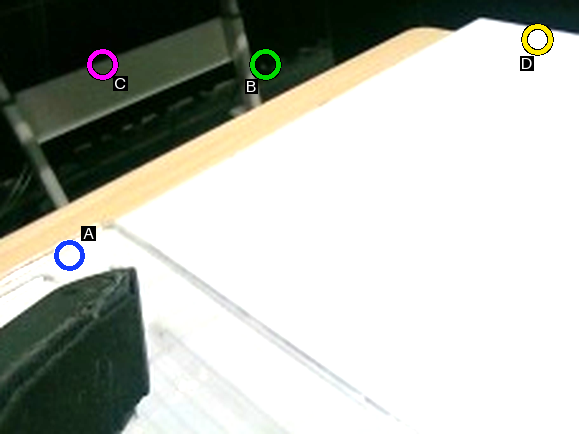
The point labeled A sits 40.3 centimeters from the camera.
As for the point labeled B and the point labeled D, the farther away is the point labeled B.
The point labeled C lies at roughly 189.0 centimeters from the camera.
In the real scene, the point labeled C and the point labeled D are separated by 157.0 centimeters, point to point.
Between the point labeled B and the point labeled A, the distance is 216.8 centimeters.
